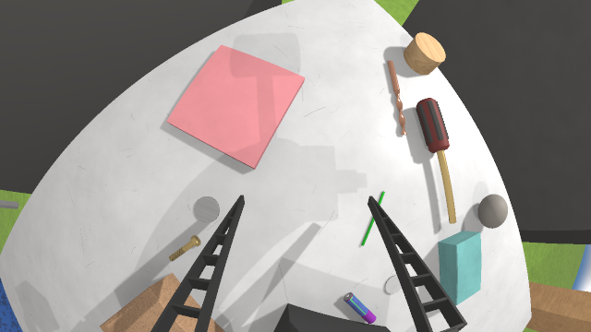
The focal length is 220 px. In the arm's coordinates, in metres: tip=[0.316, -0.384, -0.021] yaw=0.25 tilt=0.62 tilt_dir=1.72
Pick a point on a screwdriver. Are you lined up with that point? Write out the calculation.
Screwdriver: pixel (437, 144)
Going straight down, the gripper lands at: (303, 201)
Error right in the image ~ 0.139 m
Error up in the image ~ 0.055 m
Image right, in the arm's axes = (cos(yaw), sin(yaw)) = (cos(0.25), sin(0.25)) = (0.969, 0.247)
Image up, in the arm's axes = (-sin(yaw), cos(yaw)) = (-0.247, 0.969)
Move = error right * image right + error up * image up = 0.139 * (0.969, 0.247) + 0.055 * (-0.247, 0.969) = (0.121, 0.088) m
New position = tip + move = (0.316, -0.384) + (0.121, 0.088) = (0.437, -0.296) m
Length of the move = sqrt(0.121**2 + 0.088**2) = 0.150 m
Lined up (within 0.02 m)? 0.150 >= 0.02, so no
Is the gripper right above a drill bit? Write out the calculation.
Drill bit: pixel (397, 94)
Going straight down, the gripper lands at: (303, 201)
Error right in the image ~ 0.106 m
Error up in the image ~ 0.115 m
Image right, in the arm's axes = (cos(yaw), sin(yaw)) = (cos(0.25), sin(0.25)) = (0.969, 0.247)
Image up, in the arm's axes = (-sin(yaw), cos(yaw)) = (-0.247, 0.969)
Move = error right * image right + error up * image up = 0.106 * (0.969, 0.247) + 0.115 * (-0.247, 0.969) = (0.074, 0.138) m
New position = tip + move = (0.316, -0.384) + (0.074, 0.138) = (0.390, -0.246) m
Length of the move = sqrt(0.074**2 + 0.138**2) = 0.157 m
Lined up (within 0.02 m)? 0.157 >= 0.02, so no
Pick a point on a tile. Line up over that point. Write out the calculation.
Tile: pixel (236, 104)
Going straight down, the gripper lands at: (303, 201)
Error right in the image ~ -0.065 m
Error up in the image ~ 0.090 m
Image right, in the arm's axes = (cos(yaw), sin(yaw)) = (cos(0.25), sin(0.25)) = (0.969, 0.247)
Image up, in the arm's axes = (-sin(yaw), cos(yaw)) = (-0.247, 0.969)
Move = error right * image right + error up * image up = -0.065 * (0.969, 0.247) + 0.090 * (-0.247, 0.969) = (-0.085, 0.071) m
New position = tip + move = (0.316, -0.384) + (-0.085, 0.071) = (0.231, -0.313) m
Length of the move = sqrt((-0.085)**2 + 0.071**2) = 0.111 m
Lined up before moving (within 0.02 m)? 0.111 >= 0.02, so no
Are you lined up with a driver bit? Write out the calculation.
Driver bit: pixel (372, 221)
Going straight down, the gripper lands at: (303, 201)
Error right in the image ~ 0.067 m
Error up in the image ~ -0.020 m
Image right, in the arm's axes = (cos(yaw), sin(yaw)) = (cos(0.25), sin(0.25)) = (0.969, 0.247)
Image up, in the arm's axes = (-sin(yaw), cos(yaw)) = (-0.247, 0.969)
Move = error right * image right + error up * image up = 0.067 * (0.969, 0.247) + (-0.020) * (-0.247, 0.969) = (0.070, -0.003) m
New position = tip + move = (0.316, -0.384) + (0.070, -0.003) = (0.386, -0.387) m
Length of the move = sqrt(0.070**2 + (-0.003)**2) = 0.070 m
Lined up (within 0.02 m)? 0.070 >= 0.02, so no
